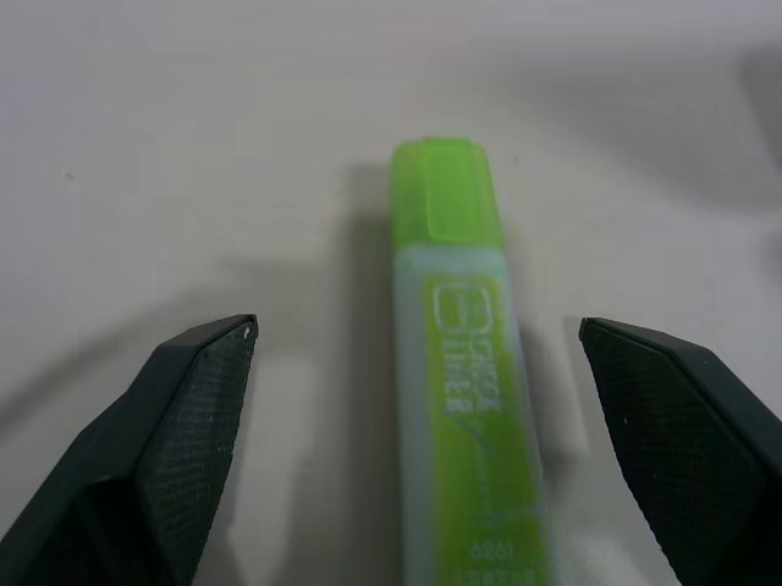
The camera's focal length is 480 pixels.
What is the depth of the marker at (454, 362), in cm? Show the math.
Real size ≈ 2.3 cm
Edge pixels: (396, 365), (522, 360)
Size in pixels = √((522 - 396)² + (365 - 360)²) = 126 px
Distance from the camera = focal length · real size / size in pixels = 480 · 2.3 / 126 = 8.8 cm
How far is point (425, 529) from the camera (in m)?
0.076
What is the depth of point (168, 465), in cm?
6.3
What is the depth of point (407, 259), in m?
0.097
